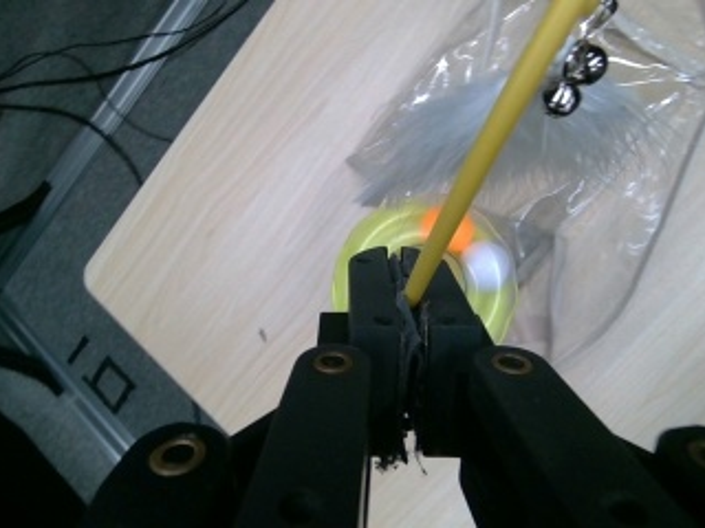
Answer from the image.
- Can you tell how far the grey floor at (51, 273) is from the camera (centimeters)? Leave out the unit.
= 136.0
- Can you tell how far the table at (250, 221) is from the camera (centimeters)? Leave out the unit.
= 51.7
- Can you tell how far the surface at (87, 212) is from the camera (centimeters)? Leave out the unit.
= 132.9
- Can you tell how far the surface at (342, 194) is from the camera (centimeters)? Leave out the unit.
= 49.3
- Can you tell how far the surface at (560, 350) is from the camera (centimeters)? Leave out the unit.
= 44.6
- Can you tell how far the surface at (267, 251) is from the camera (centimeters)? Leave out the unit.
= 51.2
